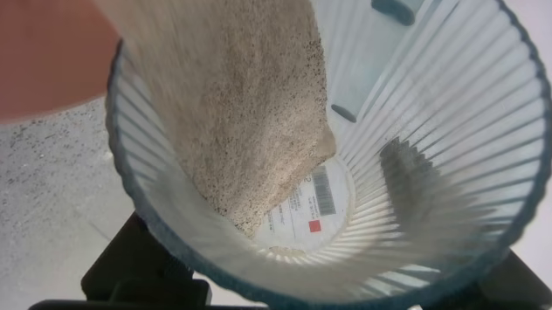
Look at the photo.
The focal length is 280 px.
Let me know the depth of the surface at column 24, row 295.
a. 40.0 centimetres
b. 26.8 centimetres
a
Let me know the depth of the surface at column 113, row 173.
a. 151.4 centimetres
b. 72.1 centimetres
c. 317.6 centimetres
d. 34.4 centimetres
d
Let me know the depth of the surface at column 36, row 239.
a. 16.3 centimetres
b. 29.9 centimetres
b
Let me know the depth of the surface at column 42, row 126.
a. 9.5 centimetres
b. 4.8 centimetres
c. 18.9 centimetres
c
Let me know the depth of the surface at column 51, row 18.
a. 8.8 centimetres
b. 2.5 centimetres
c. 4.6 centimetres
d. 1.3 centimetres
a
